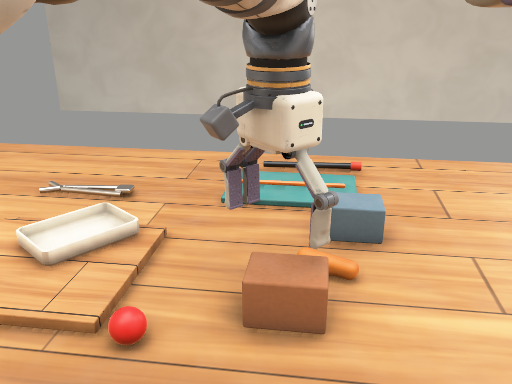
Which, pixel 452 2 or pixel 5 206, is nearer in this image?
pixel 5 206

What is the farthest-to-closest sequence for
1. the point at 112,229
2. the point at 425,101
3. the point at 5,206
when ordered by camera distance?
the point at 425,101 → the point at 5,206 → the point at 112,229

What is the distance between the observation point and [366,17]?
456.5cm

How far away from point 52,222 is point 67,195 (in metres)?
0.18

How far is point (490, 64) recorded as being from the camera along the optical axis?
14.951ft

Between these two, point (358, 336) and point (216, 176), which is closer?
point (358, 336)

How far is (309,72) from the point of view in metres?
0.45

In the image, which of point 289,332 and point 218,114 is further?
point 289,332

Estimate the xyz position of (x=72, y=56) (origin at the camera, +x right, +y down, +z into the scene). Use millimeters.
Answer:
(-1979, -1461, 5119)

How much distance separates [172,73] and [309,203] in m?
4.57

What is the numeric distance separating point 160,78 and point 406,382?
5.00 meters

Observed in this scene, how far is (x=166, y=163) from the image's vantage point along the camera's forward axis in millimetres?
969

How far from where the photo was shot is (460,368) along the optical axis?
41.7 cm

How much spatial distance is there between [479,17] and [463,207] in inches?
172.99

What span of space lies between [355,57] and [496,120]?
60.70 inches

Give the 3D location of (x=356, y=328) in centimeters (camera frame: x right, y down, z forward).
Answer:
(9.9, 13.5, 47.0)

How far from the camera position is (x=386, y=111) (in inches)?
191.13

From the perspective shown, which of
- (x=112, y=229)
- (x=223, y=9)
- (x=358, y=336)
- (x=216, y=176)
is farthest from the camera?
(x=216, y=176)

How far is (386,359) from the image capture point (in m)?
0.43

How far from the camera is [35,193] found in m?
0.81

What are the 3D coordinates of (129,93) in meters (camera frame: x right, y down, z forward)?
(-1.379, -1.074, 5.177)

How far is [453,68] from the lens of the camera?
4.62m

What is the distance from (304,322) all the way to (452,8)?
4.73 meters
